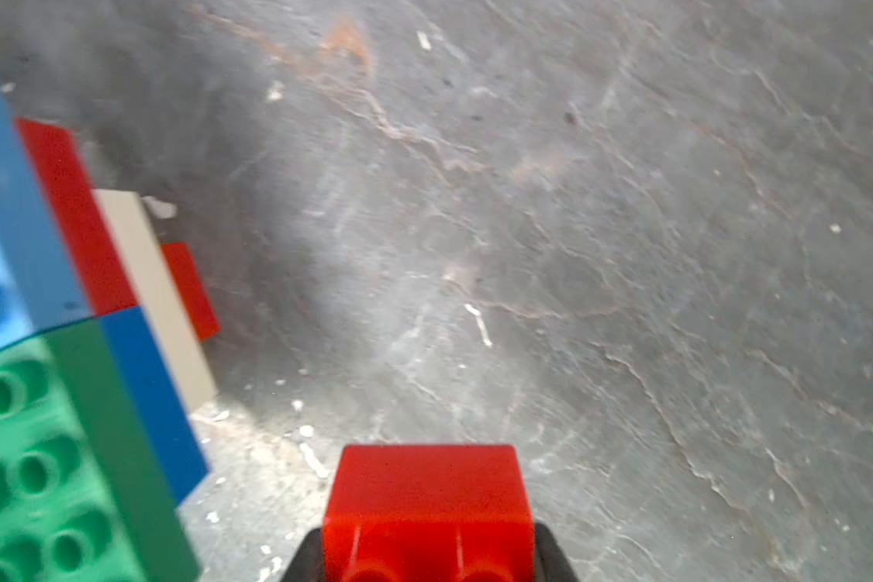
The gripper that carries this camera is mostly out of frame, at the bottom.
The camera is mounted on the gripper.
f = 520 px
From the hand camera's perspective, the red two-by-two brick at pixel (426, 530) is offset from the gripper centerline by 19 mm up.
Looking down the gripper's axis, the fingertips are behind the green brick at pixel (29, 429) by 16 mm.
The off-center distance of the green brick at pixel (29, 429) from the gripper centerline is 81 mm to the left.
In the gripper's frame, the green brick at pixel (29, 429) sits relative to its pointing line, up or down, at 11 mm up.
